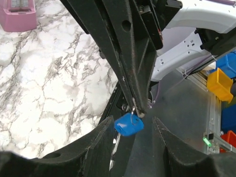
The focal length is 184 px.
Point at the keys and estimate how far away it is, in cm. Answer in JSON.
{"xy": [129, 124], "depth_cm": 17.4}
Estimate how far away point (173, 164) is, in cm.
5.8
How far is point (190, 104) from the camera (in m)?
0.903
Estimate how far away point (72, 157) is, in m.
0.072
